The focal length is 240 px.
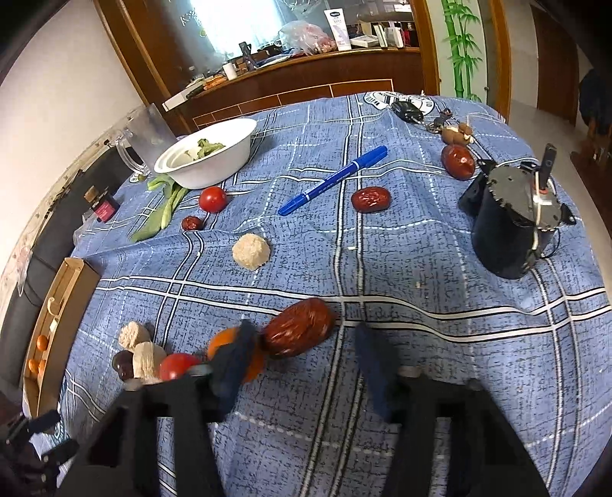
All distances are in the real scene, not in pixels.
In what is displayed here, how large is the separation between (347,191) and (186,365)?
0.617ft

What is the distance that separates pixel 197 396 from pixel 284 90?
88.4 cm

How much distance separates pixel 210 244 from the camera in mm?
214

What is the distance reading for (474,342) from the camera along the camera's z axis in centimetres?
10.0

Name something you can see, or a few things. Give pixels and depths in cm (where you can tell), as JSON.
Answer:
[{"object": "mandarin", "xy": [220, 340]}, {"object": "large red date", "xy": [298, 332], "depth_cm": 11.8}]

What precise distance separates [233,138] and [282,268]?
0.768 feet

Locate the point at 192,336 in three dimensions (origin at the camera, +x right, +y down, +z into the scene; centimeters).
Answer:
(-8.4, 5.5, 15.9)

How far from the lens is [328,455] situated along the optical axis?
0.302 ft

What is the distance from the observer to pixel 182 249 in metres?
0.22

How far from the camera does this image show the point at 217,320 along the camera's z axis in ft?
0.53

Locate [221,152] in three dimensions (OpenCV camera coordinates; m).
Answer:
(-0.089, -0.122, 0.227)

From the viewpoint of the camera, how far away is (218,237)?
0.687 feet

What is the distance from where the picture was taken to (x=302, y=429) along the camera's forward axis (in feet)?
0.34

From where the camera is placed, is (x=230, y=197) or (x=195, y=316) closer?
(x=195, y=316)

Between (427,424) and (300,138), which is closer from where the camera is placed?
(427,424)

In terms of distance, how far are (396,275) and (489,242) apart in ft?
0.22

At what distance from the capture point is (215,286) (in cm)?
18.2

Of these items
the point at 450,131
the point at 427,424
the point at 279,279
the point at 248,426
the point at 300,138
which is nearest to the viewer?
the point at 427,424
